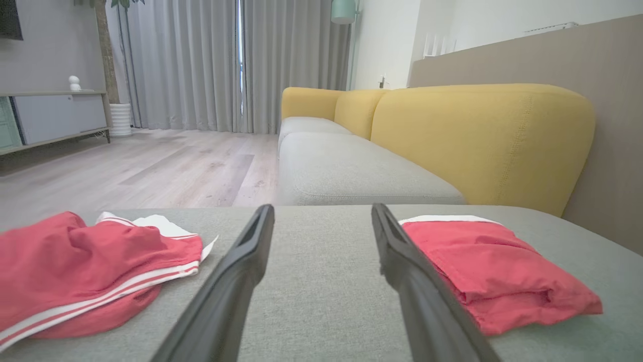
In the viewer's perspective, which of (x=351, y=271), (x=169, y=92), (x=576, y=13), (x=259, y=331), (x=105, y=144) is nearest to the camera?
(x=259, y=331)

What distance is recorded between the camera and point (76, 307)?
0.654ft

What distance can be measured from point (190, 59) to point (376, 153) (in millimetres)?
3286

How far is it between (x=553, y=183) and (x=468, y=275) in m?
0.706

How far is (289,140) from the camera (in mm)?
1372

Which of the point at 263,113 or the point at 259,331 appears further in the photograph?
the point at 263,113

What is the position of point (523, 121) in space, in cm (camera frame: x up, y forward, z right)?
(19.6, 66.2, 55.9)

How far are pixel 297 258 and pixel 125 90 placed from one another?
4.046m

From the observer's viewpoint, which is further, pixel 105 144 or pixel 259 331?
pixel 105 144

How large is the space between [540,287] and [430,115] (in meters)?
0.947

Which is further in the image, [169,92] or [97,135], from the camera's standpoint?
[169,92]

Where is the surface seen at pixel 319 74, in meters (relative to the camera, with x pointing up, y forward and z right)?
(1.709, 3.531, -0.035)

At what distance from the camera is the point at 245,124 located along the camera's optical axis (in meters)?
3.602

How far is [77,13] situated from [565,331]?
382.9 centimetres

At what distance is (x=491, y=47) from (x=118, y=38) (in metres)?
3.993

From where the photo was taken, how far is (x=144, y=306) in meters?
0.227

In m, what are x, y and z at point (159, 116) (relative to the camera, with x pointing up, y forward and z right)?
(1.052, 3.359, -2.256)

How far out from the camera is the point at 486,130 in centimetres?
75.1

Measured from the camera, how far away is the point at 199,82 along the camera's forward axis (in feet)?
10.836

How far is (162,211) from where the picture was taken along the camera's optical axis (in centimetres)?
42.9

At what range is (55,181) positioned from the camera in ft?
4.645

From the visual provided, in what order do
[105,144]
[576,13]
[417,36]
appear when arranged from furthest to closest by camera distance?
[105,144], [417,36], [576,13]

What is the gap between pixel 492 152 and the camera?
73.0cm
